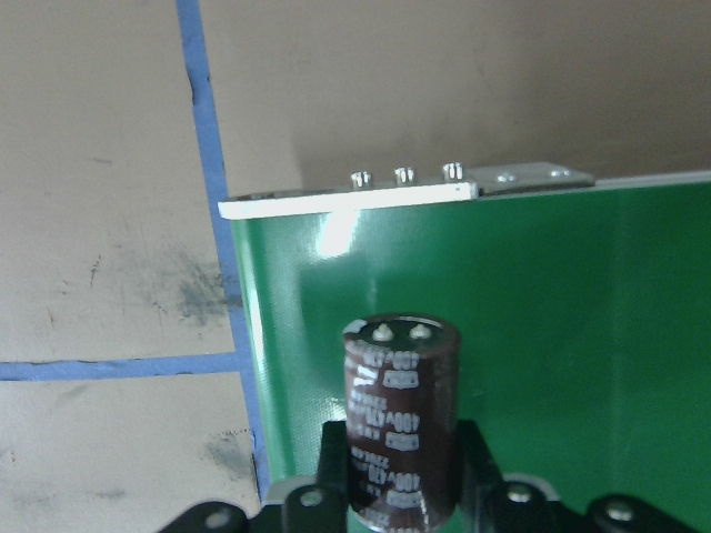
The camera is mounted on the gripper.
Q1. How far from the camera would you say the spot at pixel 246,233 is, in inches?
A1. 6.5 inches

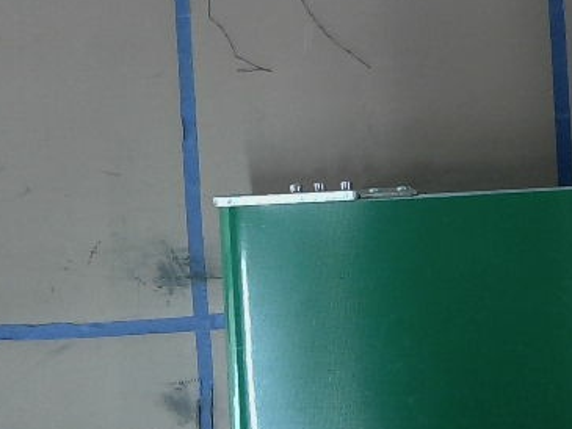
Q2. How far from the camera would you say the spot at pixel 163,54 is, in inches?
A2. 18.9 inches

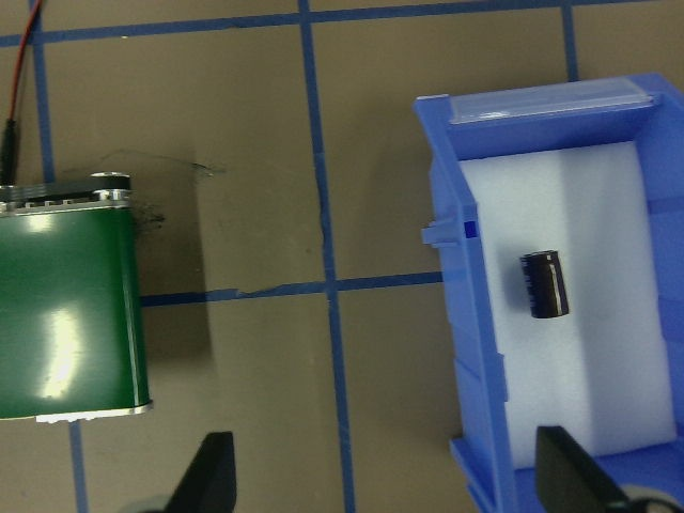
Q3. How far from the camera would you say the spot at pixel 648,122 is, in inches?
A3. 15.7 inches

